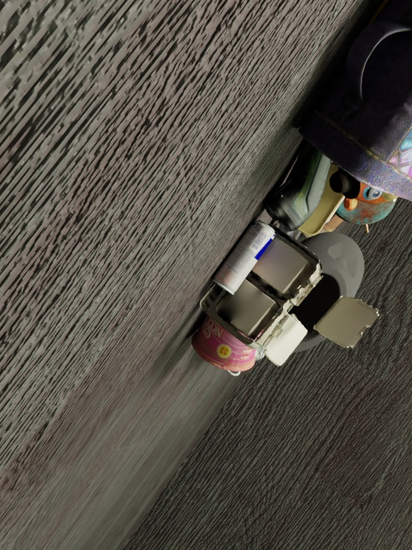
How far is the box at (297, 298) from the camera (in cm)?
90.0
